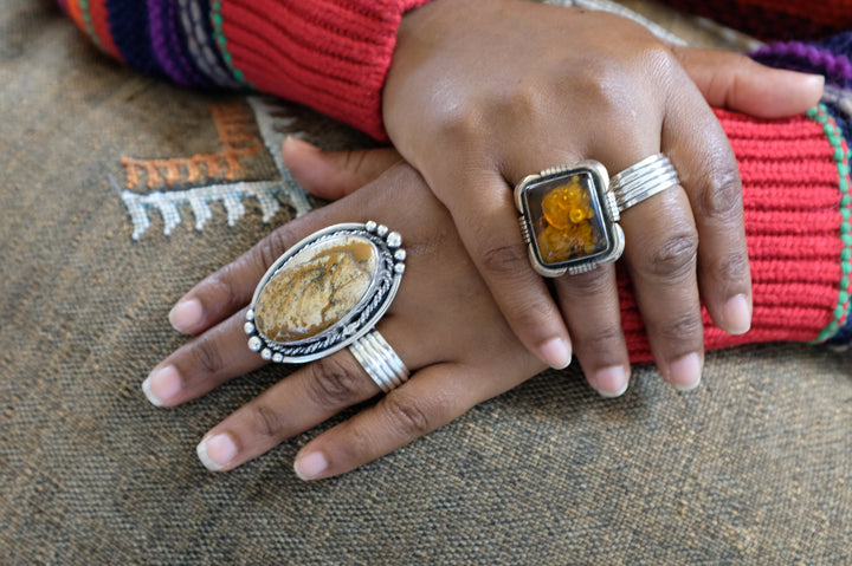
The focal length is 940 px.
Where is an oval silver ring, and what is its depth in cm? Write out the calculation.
Location: (326, 292)
Edge pixels: (250, 349), (399, 235)
Span in the image = √((399 - 250)² + (349 - 235)²) = 188 px
Real span ≈ 6.2 cm
Depth = focal length × real span / span in the image = 940 × 6.2 / 188 = 31.0 cm
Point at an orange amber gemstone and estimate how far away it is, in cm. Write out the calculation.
Location: (568, 221)
Edge pixels: (565, 261), (573, 175)
Span in the image = √((573 - 565)² + (261 - 175)²) = 86 px
Real span ≈ 2.6 cm
Depth = focal length × real span / span in the image = 940 × 2.6 / 86 = 28.4 cm
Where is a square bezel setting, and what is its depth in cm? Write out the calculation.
Location: (568, 219)
Edge pixels: (562, 168), (575, 272)
Span in the image = √((575 - 562)² + (272 - 168)²) = 105 px
Real span ≈ 3.2 cm
Depth = focal length × real span / span in the image = 940 × 3.2 / 105 = 28.6 cm
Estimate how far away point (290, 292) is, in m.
0.310
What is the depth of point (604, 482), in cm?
30.8
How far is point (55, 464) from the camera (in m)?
0.309
